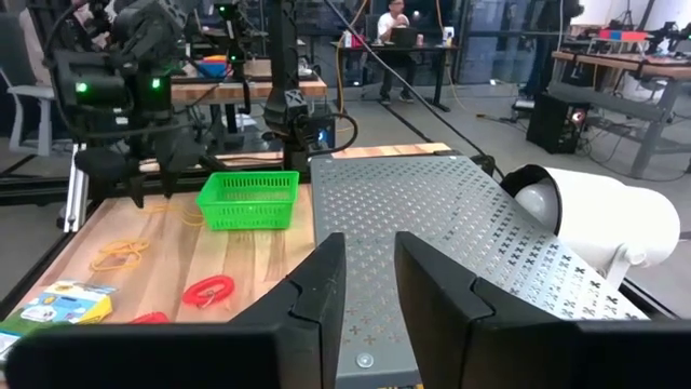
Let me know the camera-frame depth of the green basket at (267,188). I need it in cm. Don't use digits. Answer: Sixty-four centimetres.
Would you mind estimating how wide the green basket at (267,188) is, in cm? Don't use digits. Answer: Fifteen centimetres.
